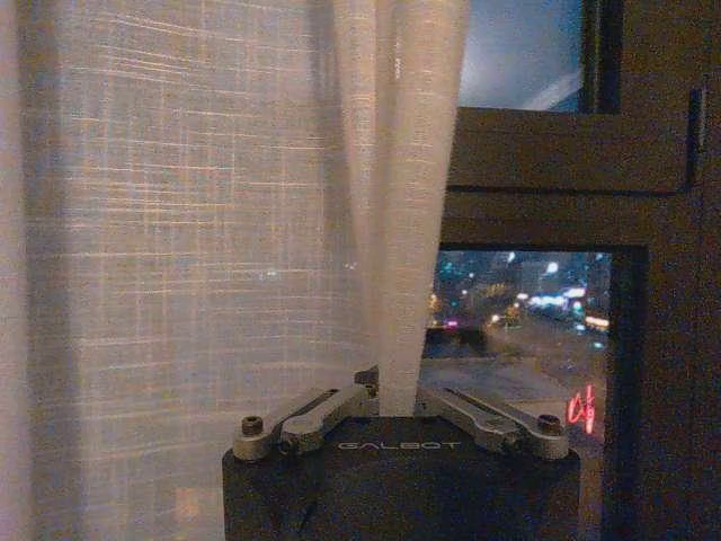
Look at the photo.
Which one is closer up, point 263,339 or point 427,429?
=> point 427,429
